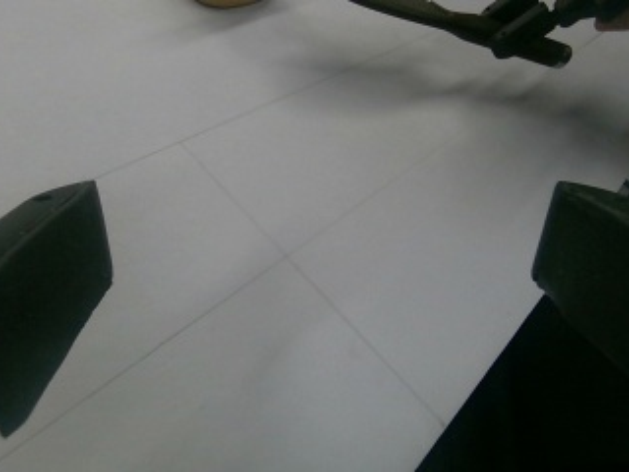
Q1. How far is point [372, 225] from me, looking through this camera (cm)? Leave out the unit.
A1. 24.6

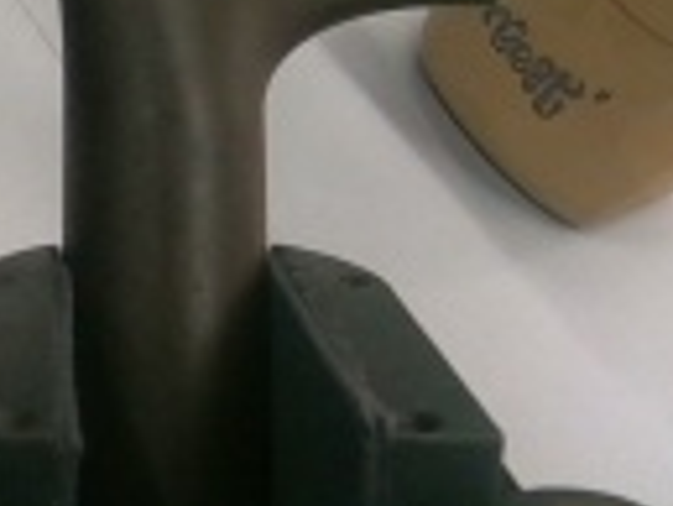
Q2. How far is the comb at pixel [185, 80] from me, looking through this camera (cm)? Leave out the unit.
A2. 8.8

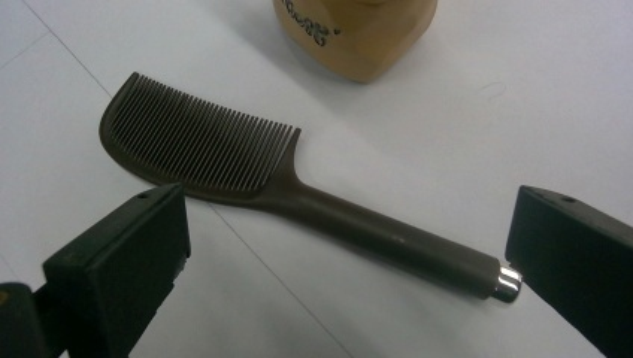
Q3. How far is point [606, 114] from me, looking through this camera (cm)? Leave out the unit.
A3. 16.6

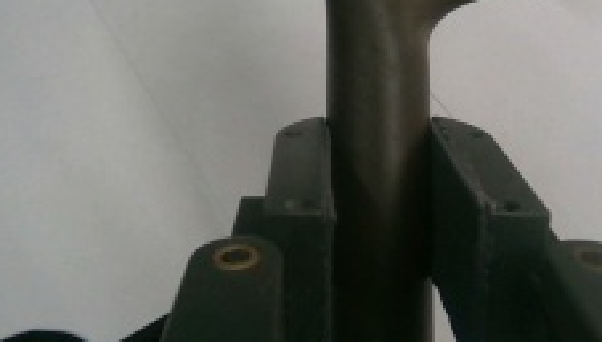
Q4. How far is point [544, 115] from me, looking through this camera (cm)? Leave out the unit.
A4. 22.2

